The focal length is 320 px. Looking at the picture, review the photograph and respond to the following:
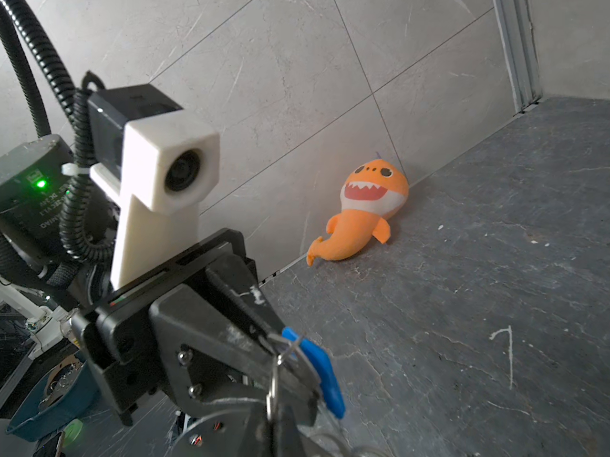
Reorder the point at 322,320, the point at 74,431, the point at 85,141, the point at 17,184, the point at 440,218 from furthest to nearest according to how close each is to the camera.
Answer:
1. the point at 74,431
2. the point at 440,218
3. the point at 322,320
4. the point at 17,184
5. the point at 85,141

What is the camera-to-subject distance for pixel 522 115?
2.219 ft

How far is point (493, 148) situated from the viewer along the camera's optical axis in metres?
0.640

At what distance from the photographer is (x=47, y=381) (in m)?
0.763

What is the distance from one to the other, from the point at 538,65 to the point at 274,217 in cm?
60.6

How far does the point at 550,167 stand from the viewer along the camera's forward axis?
0.527 meters

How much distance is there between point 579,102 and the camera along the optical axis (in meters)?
0.612

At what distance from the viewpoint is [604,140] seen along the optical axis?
516mm

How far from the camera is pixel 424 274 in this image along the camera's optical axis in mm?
491

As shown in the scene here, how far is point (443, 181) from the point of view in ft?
2.104

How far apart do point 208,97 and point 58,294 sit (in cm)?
50.7

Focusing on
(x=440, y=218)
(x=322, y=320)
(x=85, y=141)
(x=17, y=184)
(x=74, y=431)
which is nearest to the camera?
(x=85, y=141)

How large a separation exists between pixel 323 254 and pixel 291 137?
0.801ft

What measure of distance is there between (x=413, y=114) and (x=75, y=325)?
0.722 meters

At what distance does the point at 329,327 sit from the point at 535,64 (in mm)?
649

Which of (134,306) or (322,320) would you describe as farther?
(322,320)

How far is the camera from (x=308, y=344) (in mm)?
141

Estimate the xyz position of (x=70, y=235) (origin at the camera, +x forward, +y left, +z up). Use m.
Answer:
(0.171, 0.135, -0.004)

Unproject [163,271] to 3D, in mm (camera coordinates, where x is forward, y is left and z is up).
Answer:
(168, 78, -22)

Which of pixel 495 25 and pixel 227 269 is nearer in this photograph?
pixel 227 269

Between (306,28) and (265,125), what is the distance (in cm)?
18.1

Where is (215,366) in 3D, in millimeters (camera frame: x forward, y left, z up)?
(161, 47, -67)

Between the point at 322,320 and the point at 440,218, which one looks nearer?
the point at 322,320
